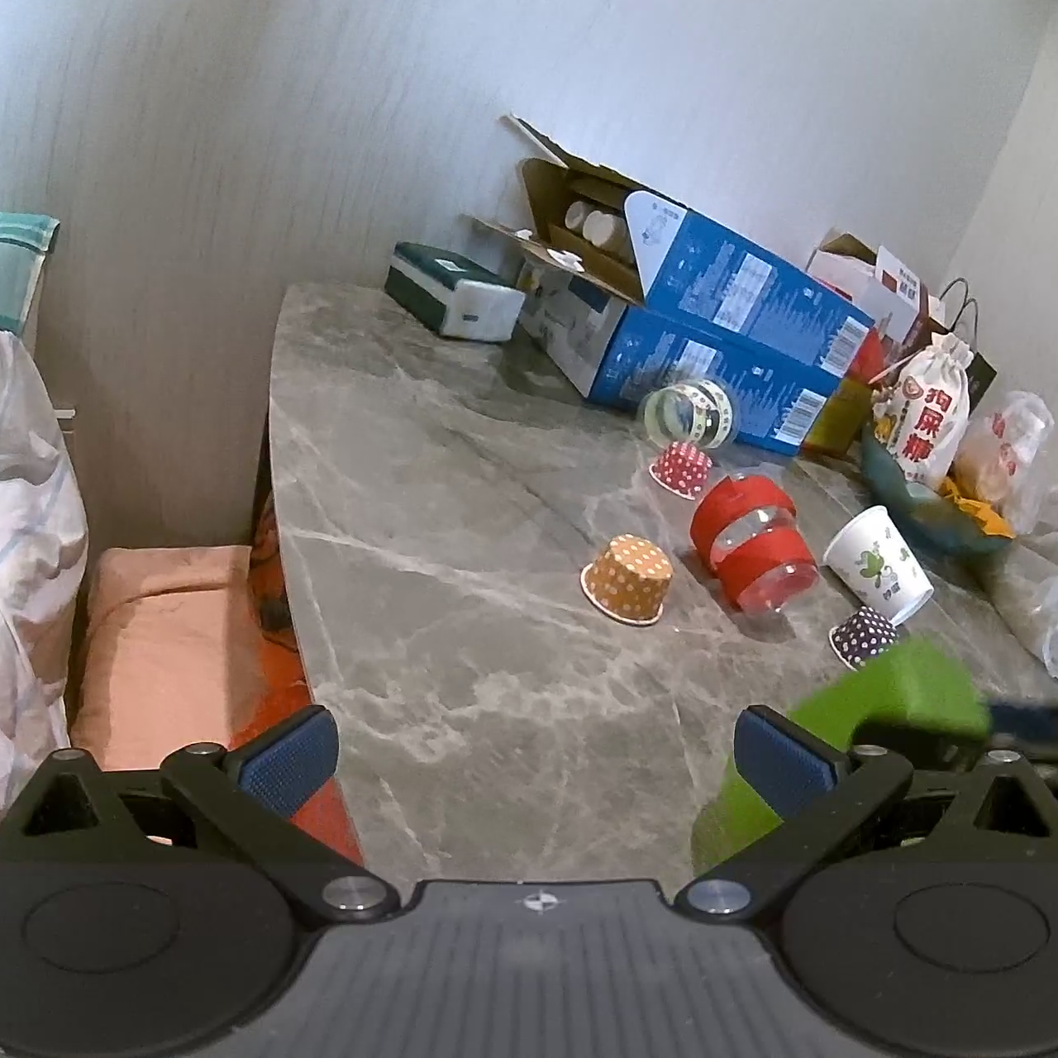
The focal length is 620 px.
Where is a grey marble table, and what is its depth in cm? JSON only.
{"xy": [469, 645], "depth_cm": 26.9}
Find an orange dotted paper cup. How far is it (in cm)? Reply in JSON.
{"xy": [628, 579], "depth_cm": 31.4}
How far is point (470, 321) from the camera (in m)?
0.573
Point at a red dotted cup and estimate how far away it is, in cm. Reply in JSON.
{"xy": [682, 466], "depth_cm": 46.9}
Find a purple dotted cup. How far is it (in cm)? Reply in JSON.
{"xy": [864, 637], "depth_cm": 36.7}
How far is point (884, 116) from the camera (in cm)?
67.4
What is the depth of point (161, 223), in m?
0.491
